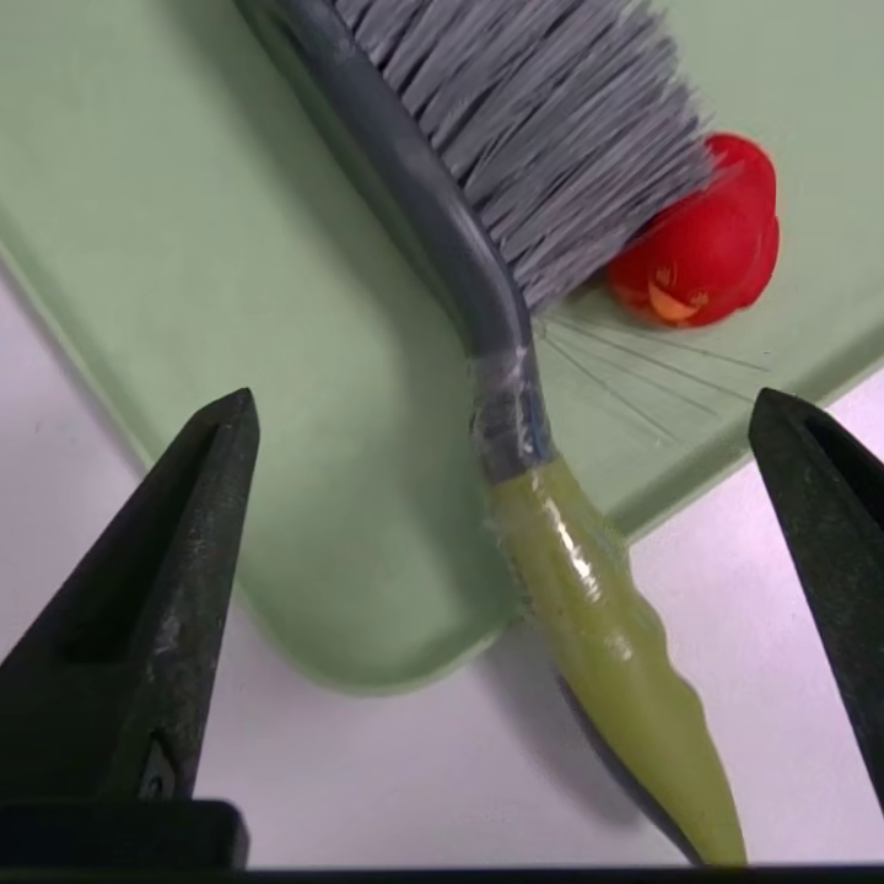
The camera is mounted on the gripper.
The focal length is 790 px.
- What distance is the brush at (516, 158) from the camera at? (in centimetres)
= 19
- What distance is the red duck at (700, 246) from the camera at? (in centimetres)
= 19
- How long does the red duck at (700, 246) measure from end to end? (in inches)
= 2
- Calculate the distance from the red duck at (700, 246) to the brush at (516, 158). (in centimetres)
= 5
